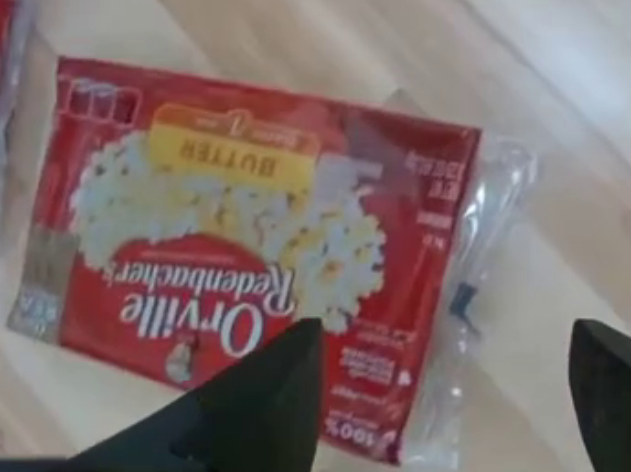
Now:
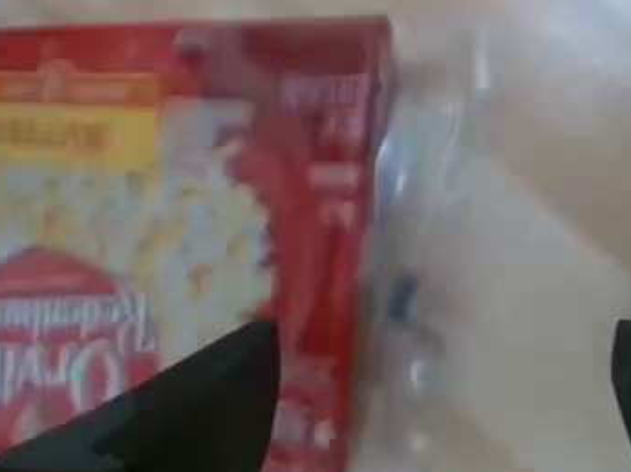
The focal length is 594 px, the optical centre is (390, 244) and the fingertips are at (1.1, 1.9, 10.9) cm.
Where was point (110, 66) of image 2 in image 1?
[282, 122]
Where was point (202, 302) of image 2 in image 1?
[331, 286]
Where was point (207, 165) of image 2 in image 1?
[347, 199]
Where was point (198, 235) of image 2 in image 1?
[334, 242]
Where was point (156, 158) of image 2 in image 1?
[310, 188]
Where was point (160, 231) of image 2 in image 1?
[306, 236]
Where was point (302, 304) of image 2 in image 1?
[401, 296]
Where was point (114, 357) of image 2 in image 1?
[259, 314]
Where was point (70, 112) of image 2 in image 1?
[249, 147]
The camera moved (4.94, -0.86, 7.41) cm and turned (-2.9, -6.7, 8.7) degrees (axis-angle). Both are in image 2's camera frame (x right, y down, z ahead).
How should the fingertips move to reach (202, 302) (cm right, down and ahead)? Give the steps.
In image 1: (331, 286)
Lens distortion: small
Without the rotation = (331, 286) rotated by (2.9, 6.7, -8.7) degrees = (405, 259)
Parallax in x = 405 - 202 = 203 px
Pixels from centre = 405 - 390 = 15 px
Depth = (focal length * move right - pixels from centre * move ahead) / parallax = (594 * 4.94 - 15 * 7.41) / 203 = (2934.36 - 111.15) / 203 = 2823.21 / 203 = 13.9 cm
Right of the camera = (x - centre x) * depth / focal length = (202 - 390) * 13.9 / 594 = -4.4 cm
Down from the camera = (y - centre y) * depth / focal length = (302 - 244) * 13.9 / 594 = 1.4 cm
Offset = (right, down, depth) - fingertips = (-4.4, 1.4, 13.9) - (1.1, 1.9, 10.9) = (-5.5, -0.5, 3.0) cm
Between the fingers? no
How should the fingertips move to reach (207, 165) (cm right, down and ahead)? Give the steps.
In image 1: (347, 199)
Lens distortion: small
Without the rotation = (347, 199) rotated by (2.9, 6.7, -8.7) degrees = (408, 171)
Parallax in x = 408 - 207 = 201 px
Pixels from centre = 408 - 390 = 18 px
Depth = (focal length * move right - pixels from centre * move ahead) / parallax = (594 * 4.94 - 18 * 7.41) / 201 = (2934.36 - 133.38) / 201 = 2800.98 / 201 = 13.9 cm
Right of the camera = (x - centre x) * depth / focal length = (207 - 390) * 13.9 / 594 = -4.3 cm
Down from the camera = (y - centre y) * depth / focal length = (165 - 244) * 13.9 / 594 = -1.8 cm
Offset = (right, down, depth) - fingertips = (-4.3, -1.8, 13.9) - (1.1, 1.9, 10.9) = (-5.4, -3.7, 3.0) cm
Between the fingers? no
